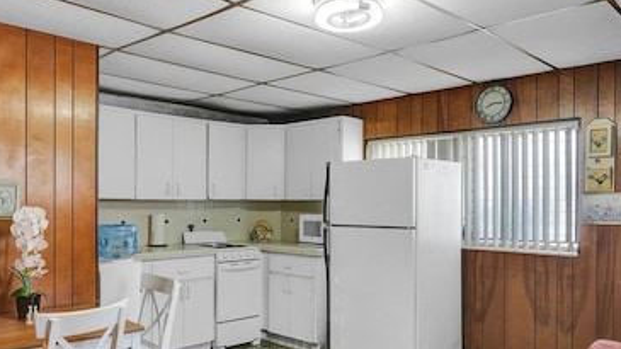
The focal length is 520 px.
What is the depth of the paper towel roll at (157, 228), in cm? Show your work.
Endpoints: (158, 213), (158, 247)
True span ~ 32.8 cm
Span in pixels = 247 - 213 = 34 px
Distance = focal length * true span / span in pixels = 520 * 32.8 / 34 = 501.6 cm
